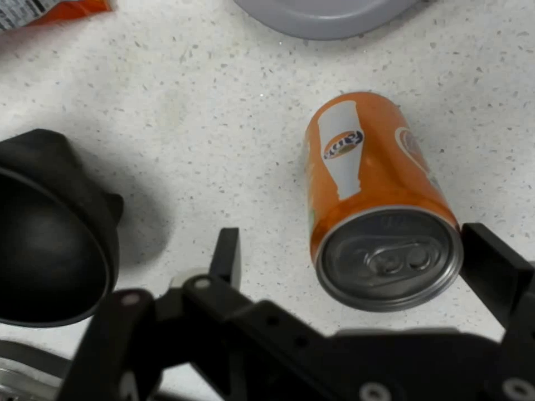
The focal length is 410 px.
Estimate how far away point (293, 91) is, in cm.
22.1
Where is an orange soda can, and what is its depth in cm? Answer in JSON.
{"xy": [368, 161], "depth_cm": 15.8}
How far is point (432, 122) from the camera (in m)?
0.229
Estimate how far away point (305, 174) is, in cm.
25.2
